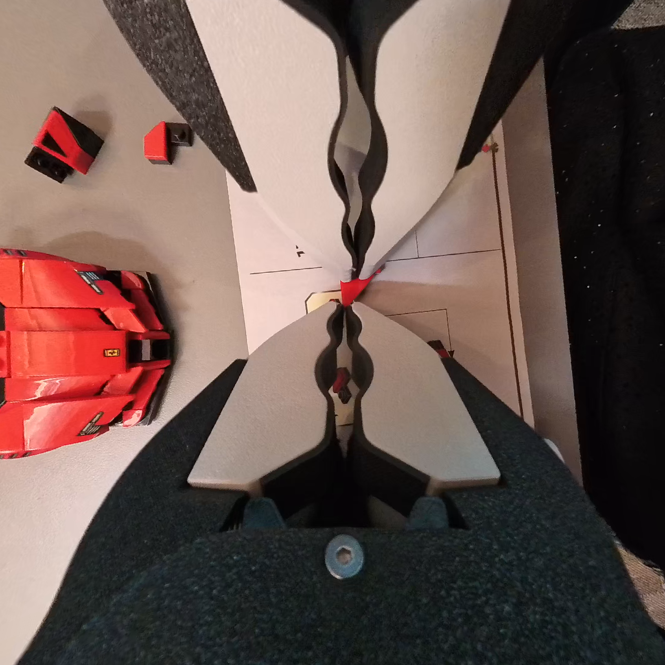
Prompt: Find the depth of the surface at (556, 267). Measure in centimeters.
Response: 15.1cm.

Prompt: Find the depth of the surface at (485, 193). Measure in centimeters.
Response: 14.8cm.

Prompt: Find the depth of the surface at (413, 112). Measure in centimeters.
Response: 7.8cm.

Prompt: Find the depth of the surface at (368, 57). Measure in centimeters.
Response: 7.0cm.

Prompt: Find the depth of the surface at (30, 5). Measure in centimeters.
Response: 13.6cm.

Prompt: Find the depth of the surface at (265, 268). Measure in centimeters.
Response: 14.5cm.

